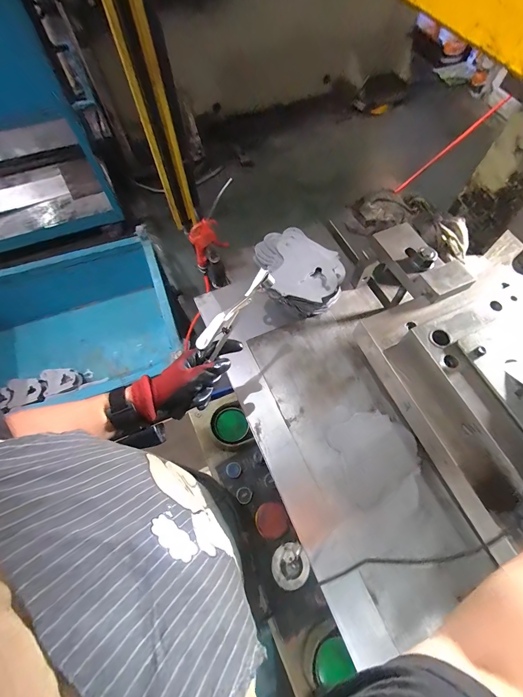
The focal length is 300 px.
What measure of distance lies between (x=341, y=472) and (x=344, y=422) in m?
0.088

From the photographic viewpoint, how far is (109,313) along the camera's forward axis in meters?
1.621

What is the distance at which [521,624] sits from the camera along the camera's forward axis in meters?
0.210

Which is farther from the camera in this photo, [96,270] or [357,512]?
[96,270]

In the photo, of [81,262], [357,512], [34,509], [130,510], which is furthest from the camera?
[81,262]

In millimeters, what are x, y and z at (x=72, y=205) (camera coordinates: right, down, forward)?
(-1266, -960, 2070)

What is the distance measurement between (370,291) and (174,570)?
0.667 metres

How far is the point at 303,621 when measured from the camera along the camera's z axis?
1.647 ft

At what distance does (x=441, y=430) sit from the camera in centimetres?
42.7

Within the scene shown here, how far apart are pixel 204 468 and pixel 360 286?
53.3 centimetres

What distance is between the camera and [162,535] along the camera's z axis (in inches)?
9.51

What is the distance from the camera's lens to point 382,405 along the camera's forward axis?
1.888 ft

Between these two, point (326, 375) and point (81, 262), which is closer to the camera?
point (326, 375)

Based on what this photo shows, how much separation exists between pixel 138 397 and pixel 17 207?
226.3cm

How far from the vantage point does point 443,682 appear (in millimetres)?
195

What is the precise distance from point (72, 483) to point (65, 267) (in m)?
1.548

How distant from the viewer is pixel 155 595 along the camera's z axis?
0.209 meters

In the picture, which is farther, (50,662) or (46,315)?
(46,315)

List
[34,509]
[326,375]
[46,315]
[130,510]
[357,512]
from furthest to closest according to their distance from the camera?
1. [46,315]
2. [326,375]
3. [357,512]
4. [130,510]
5. [34,509]

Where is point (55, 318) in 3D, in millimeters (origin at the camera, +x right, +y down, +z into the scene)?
(-1114, -158, 1659)

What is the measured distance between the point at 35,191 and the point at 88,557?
2.630 meters

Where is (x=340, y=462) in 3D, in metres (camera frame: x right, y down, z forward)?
(0.144, 0.205, 0.530)

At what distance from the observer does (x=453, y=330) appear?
0.430 metres
